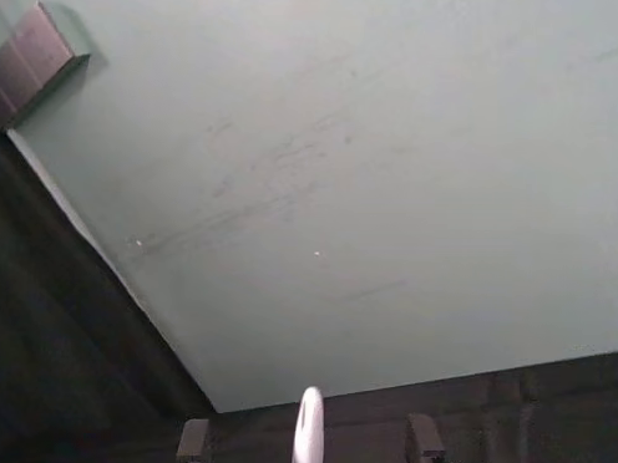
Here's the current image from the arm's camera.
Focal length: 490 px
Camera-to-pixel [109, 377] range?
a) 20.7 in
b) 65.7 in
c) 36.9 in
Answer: c
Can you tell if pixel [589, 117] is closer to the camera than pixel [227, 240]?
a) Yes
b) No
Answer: a
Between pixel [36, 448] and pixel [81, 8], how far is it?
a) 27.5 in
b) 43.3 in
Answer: a
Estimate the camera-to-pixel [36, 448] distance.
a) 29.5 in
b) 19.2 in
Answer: a
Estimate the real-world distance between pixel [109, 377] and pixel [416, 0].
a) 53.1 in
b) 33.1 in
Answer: b
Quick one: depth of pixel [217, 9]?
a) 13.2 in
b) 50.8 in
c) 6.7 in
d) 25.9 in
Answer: d
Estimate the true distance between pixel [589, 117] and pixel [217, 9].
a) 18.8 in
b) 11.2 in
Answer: a
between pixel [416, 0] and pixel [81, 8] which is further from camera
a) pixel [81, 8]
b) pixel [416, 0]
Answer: a
